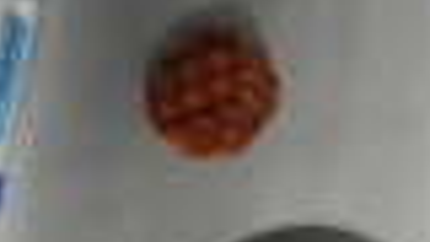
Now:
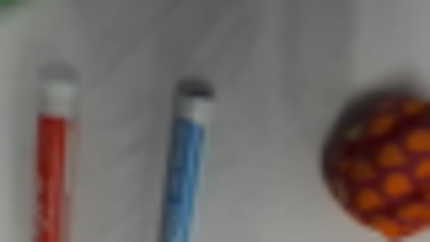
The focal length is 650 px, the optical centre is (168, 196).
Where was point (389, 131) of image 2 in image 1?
[195, 51]
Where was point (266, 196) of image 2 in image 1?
[88, 105]
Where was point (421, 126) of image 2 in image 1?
[221, 48]
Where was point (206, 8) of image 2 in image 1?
out of view
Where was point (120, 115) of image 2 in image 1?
out of view
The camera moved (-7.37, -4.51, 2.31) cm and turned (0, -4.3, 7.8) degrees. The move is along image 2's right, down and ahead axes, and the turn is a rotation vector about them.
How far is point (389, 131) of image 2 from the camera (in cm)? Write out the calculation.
Same point in image 1: (195, 51)
Lens distortion: small
Without the rotation = (195, 51) rotated by (0, 4.3, -7.8) degrees = (224, 45)
Parallax in x = 224 - 389 = -165 px
Pixels from centre = 224 - 168 = 56 px
Depth = (focal length * move right - pixels from centre * move ahead) / parallax = (650 * (-7.37) - 56 * 2.31) / (-165) = (-4790.5 - 129.36) / (-165) = -4919.86 / (-165) = 29.8 cm
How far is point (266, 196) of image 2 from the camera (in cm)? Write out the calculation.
Same point in image 1: (88, 105)
Lens distortion: small
Without the rotation = (88, 105) rotated by (0, 4.3, -7.8) degrees = (126, 114)
Parallax in x = 126 - 266 = -140 px
Pixels from centre = 126 - 168 = -42 px
Depth = (focal length * move right - pixels from centre * move ahead) / parallax = (650 * (-7.37) - (-42) * 2.31) / (-140) = (-4790.5 - (-97.02)) / (-140) = -4693.48 / (-140) = 33.5 cm
